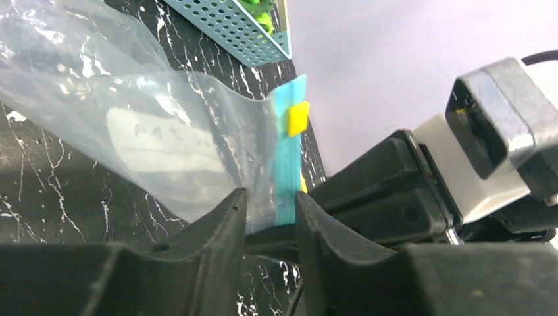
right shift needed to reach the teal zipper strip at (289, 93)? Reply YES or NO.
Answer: YES
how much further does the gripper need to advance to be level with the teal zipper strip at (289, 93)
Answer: 36 millimetres
